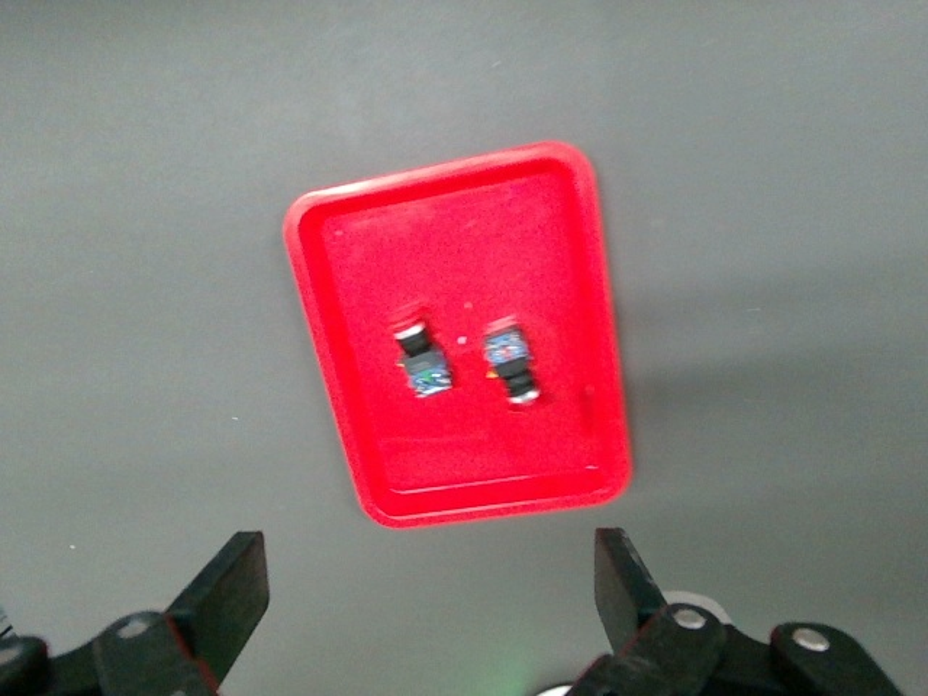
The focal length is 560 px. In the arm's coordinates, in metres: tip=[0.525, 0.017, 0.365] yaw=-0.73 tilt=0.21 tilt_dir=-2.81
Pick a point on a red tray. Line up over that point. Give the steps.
Red tray: at (479, 242)
Where the gripper would land: (497, 315)
Offset right in the picture ≈ -0.015 m
Offset up in the picture ≈ 0.067 m
Picture right, in the arm's axes = (cos(yaw), sin(yaw)) = (cos(-0.73), sin(-0.73)) = (0.745, -0.667)
Picture up, in the arm's axes = (-sin(yaw), cos(yaw)) = (0.667, 0.745)
Move = offset right · picture right + offset up · picture up = -0.015 · (0.745, -0.667) + 0.067 · (0.667, 0.745) = (0.034, 0.060) m
Goal = tip + move = (0.525, 0.017) + (0.034, 0.060) = (0.559, 0.077) m
Length of the move = √(0.034² + 0.060²) = 0.069 m
Lined up before the move (within 0.02 m)? 0.069 ≥ 0.02, so no
